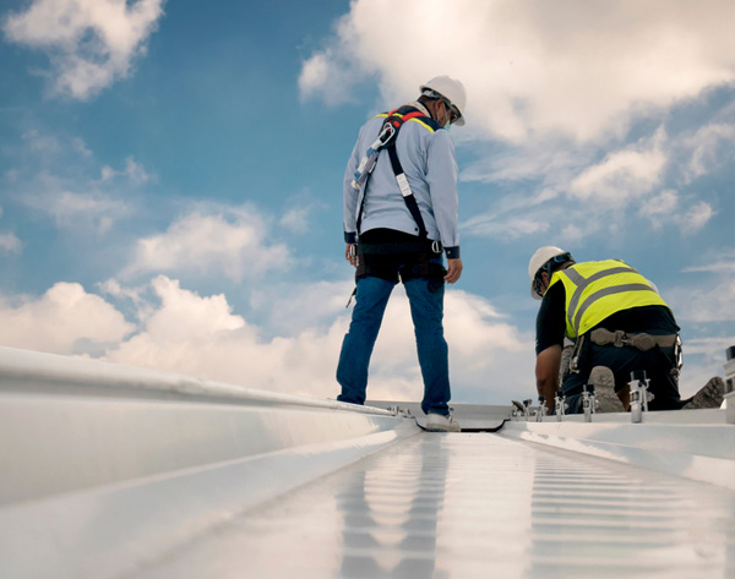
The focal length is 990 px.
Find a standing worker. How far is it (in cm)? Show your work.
Position in the image: (403, 235)
Edge pixels: (423, 86), (428, 429)
Span in pixels = sqrt((428 - 423)^2 + (429 - 86)^2) = 343 px
True span ≈ 157.4 cm
Distance from the camera = focal length * true span / span in pixels = 990 * 157.4 / 343 = 454.3 cm
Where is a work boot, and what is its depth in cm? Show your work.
Position in the image: (604, 391)
Edge pixels: (597, 366), (613, 411)
Span in pixels = sqrt((613 - 597)^2 + (411 - 366)^2) = 48 px
True span ≈ 21.2 cm
Distance from the camera = focal length * true span / span in pixels = 990 * 21.2 / 48 = 437.2 cm
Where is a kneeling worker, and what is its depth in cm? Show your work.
Position in the image: (606, 334)
Edge pixels: (528, 266), (717, 405)
Span in pixels = sqrt((717 - 528)^2 + (405 - 266)^2) = 235 px
True span ≈ 107.5 cm
Distance from the camera = focal length * true span / span in pixels = 990 * 107.5 / 235 = 452.9 cm
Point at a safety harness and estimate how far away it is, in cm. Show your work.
Position in the image: (386, 250)
Edge pixels: (388, 113), (403, 282)
Span in pixels = sqrt((403 - 388)^2 + (282 - 113)^2) = 170 px
True span ≈ 77.2 cm
Distance from the camera = focal length * true span / span in pixels = 990 * 77.2 / 170 = 449.6 cm
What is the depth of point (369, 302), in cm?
444.3
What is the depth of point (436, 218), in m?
4.472
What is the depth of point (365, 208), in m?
4.573
